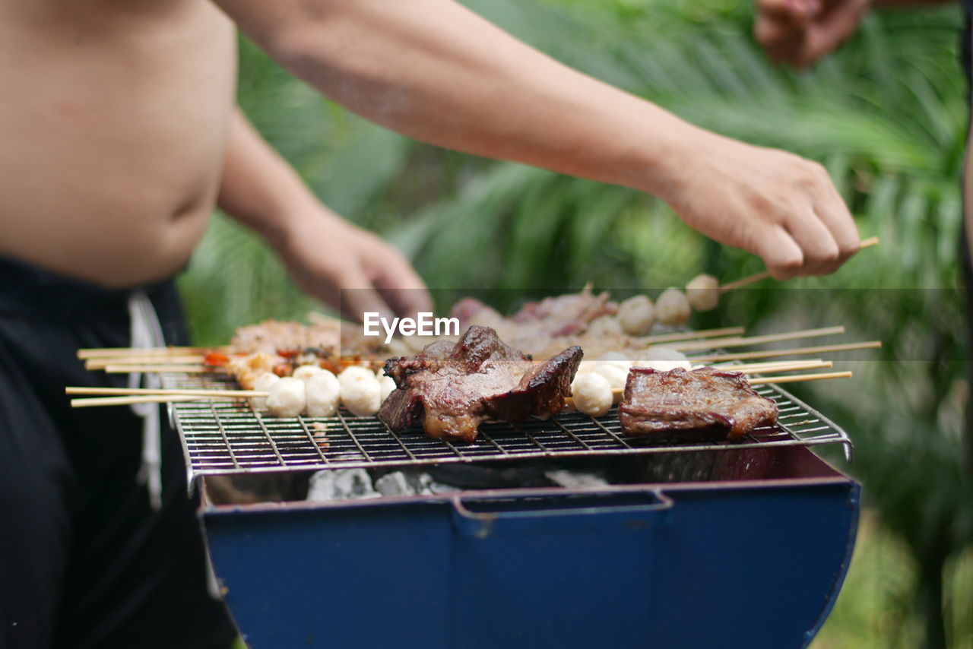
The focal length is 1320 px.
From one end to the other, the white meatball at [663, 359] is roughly 3.6 centimeters.
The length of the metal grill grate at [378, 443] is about 41.4 centimeters.
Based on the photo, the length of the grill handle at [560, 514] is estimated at 12.1 centimeters.
